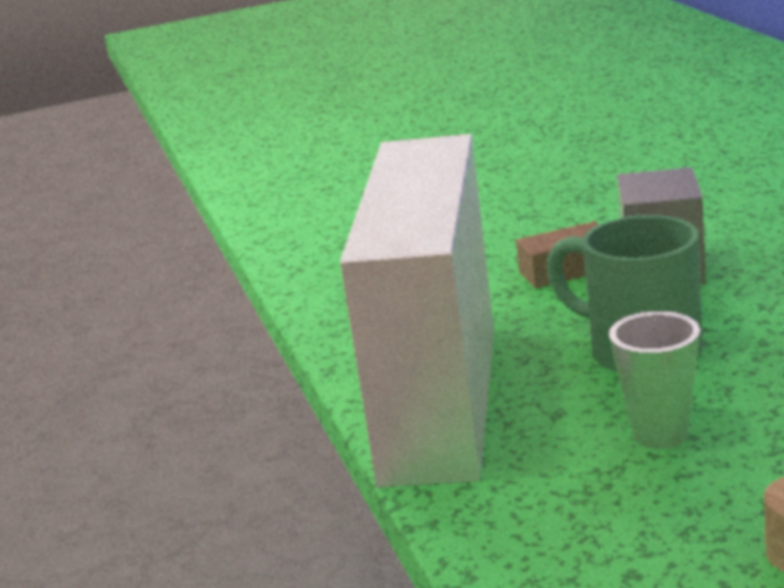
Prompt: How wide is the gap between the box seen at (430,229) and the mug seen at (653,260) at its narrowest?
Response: 4 cm

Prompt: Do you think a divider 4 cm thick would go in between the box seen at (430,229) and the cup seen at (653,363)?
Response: yep

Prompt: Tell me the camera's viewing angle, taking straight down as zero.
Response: 66 degrees

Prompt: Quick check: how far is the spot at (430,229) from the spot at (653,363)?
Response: 14 cm

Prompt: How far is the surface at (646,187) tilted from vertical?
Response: 90 degrees

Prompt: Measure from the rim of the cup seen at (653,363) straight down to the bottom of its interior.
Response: 6 cm

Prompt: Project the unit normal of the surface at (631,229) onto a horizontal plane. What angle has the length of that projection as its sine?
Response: 90 degrees

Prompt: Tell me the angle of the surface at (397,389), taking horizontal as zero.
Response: 90 degrees

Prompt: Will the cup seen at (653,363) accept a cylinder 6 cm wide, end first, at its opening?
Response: nope

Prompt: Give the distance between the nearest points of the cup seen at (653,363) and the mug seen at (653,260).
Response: 5 cm

